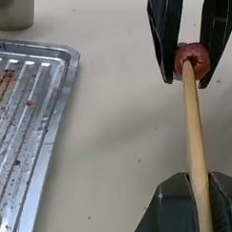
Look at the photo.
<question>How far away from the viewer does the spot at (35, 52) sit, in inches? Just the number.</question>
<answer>13.1</answer>
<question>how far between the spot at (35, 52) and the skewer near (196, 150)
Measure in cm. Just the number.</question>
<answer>25.1</answer>
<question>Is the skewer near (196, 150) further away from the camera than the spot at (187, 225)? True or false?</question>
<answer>true</answer>
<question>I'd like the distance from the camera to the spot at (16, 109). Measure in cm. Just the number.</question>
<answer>27.1</answer>
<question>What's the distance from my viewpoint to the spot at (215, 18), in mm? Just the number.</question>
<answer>176</answer>
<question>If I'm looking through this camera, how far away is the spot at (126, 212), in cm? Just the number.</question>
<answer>20.6</answer>
